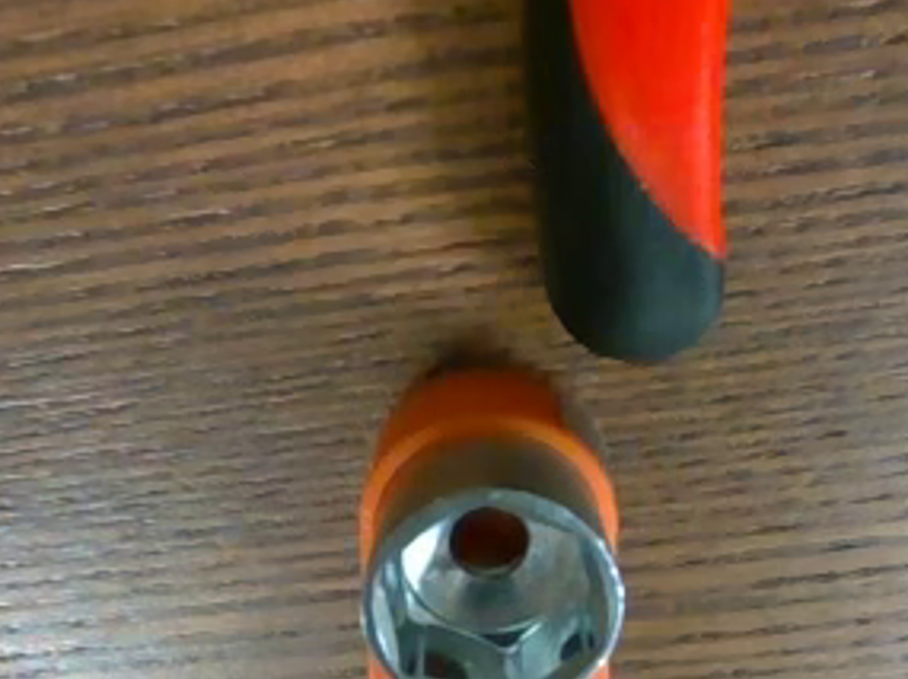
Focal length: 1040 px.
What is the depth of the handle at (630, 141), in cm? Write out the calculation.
True size: about 1.1 cm
Edge pixels: (533, 141), (718, 141)
Size in the image = 718 - 533 = 185 px
Distance = focal length * true size / size in the image = 1040 * 1.1 / 185 = 6.2 cm
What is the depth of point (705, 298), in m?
0.07
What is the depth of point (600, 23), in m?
0.06
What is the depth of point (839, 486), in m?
0.08
